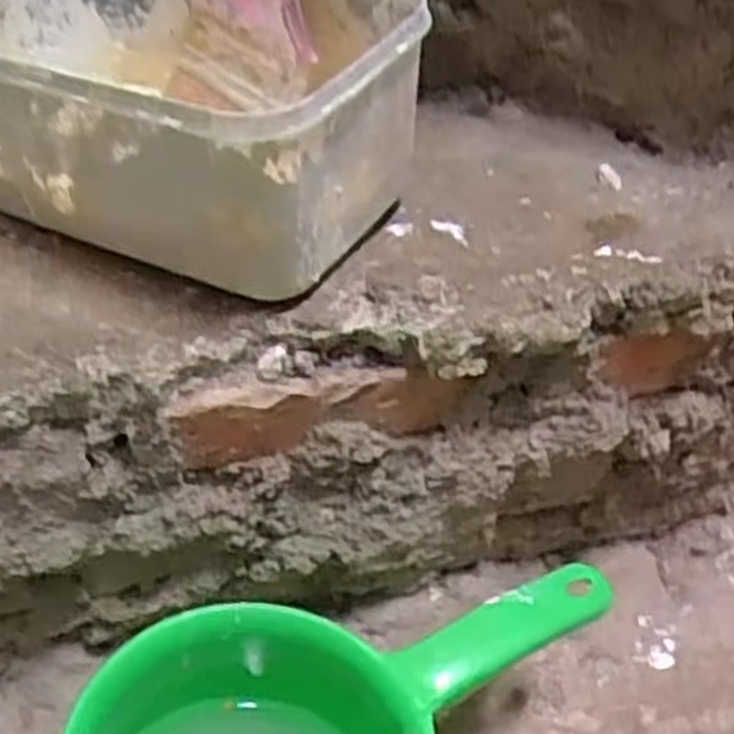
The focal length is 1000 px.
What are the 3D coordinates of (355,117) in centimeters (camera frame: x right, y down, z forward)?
(-0.4, -9.5, 38.7)

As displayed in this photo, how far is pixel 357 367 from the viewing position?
0.42 m

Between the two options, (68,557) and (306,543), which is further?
(306,543)

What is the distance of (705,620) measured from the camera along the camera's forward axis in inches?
21.79

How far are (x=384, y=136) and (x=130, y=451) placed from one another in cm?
16.6

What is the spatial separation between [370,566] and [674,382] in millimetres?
170

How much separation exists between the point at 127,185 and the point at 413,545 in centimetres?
21.6

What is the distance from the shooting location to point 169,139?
1.188 ft

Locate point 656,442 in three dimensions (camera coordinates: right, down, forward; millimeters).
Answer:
(141, 37, 491)

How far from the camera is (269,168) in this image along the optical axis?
1.175ft

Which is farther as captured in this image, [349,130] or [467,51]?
[467,51]

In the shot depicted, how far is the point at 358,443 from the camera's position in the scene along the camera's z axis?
1.444 ft

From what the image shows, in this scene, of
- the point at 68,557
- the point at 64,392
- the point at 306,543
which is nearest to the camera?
the point at 64,392

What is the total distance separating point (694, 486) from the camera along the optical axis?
1.795 feet

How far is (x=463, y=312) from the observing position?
414mm

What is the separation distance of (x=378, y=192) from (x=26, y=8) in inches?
7.24

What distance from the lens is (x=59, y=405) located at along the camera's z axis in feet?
1.27

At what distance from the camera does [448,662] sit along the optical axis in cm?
39.8

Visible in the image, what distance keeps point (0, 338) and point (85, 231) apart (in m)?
0.06

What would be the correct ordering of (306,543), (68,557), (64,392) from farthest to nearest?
(306,543), (68,557), (64,392)

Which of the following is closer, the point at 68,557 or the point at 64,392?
the point at 64,392

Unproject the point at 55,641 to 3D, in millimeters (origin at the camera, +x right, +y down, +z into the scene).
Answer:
(-151, 133, 475)

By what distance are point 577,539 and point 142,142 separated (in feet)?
1.06
